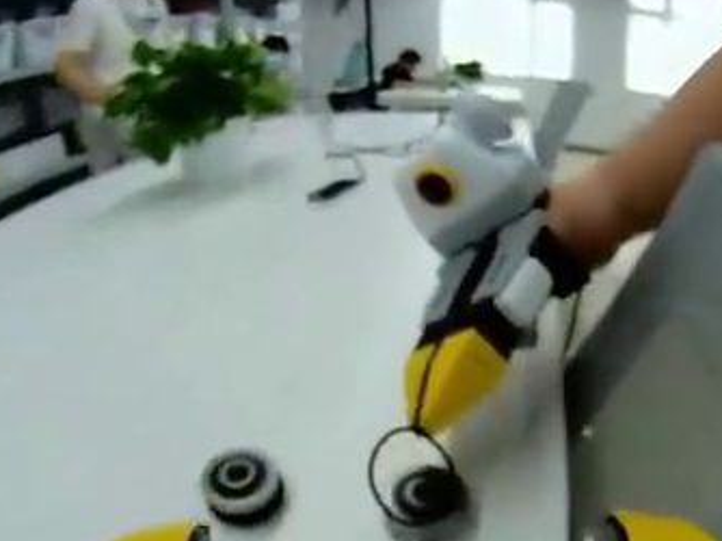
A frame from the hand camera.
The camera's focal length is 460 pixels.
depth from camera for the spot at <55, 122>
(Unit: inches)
89.8 inches
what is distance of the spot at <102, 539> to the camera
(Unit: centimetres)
18.8 centimetres
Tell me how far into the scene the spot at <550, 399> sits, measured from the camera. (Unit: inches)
10.8 inches
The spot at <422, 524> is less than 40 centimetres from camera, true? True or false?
True
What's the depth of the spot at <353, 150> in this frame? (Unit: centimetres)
106.7 centimetres
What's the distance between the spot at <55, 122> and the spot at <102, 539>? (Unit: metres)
2.943 metres
